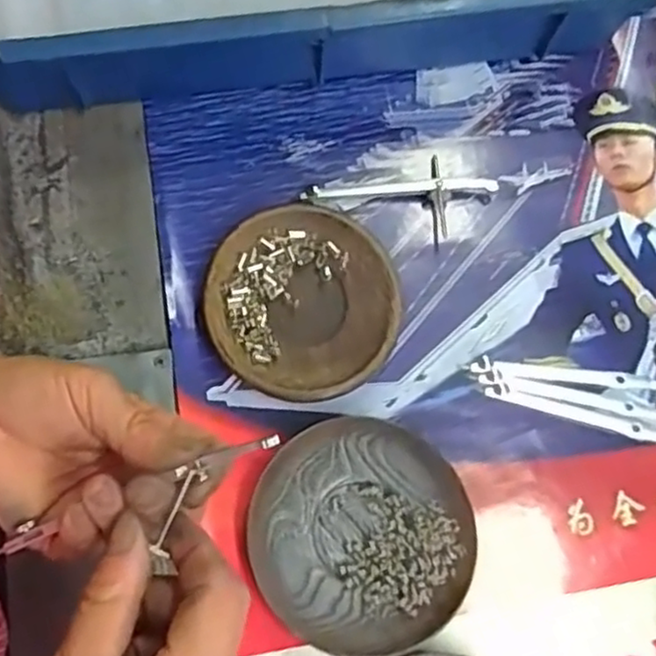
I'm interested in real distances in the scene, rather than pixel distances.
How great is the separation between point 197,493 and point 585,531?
9.12 inches

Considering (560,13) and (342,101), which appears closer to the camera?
(560,13)

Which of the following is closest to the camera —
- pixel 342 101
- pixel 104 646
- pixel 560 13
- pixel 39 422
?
pixel 104 646

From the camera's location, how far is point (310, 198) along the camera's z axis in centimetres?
43.1

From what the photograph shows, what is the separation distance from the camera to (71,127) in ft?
1.437

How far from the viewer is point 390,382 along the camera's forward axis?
0.409 meters

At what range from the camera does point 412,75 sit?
0.458 metres

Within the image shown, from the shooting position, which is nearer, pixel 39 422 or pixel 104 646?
pixel 104 646

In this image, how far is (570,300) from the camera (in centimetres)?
42.7

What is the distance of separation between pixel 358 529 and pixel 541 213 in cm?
22.2

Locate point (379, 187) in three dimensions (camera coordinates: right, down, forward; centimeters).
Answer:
(3.3, -8.9, 44.0)

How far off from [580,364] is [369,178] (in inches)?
6.67

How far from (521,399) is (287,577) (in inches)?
6.42

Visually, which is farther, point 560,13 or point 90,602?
point 560,13

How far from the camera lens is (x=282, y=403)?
39.9cm

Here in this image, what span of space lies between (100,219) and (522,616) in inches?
13.04

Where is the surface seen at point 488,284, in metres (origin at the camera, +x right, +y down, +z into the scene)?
(0.097, -0.026, 0.427)

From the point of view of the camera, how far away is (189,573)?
0.245m

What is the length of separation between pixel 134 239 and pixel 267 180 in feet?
0.296

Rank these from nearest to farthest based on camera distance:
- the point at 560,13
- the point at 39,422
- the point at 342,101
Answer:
the point at 39,422
the point at 560,13
the point at 342,101

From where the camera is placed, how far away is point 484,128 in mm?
455

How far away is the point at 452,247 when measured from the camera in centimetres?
43.3

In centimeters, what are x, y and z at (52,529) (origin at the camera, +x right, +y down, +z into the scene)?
(-11.2, 8.2, 28.4)
